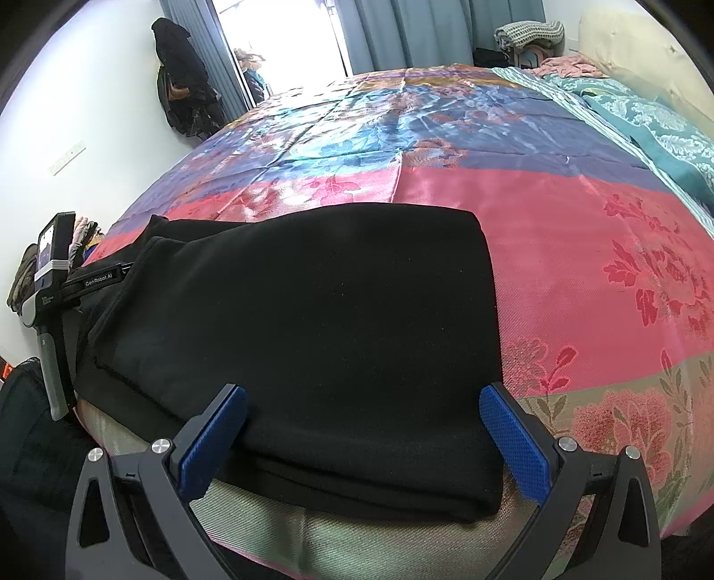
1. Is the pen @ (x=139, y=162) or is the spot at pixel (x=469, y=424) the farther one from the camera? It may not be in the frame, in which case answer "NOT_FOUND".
NOT_FOUND
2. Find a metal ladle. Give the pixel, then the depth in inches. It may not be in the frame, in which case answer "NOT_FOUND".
NOT_FOUND
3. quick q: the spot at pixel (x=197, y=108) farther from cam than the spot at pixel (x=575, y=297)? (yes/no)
yes
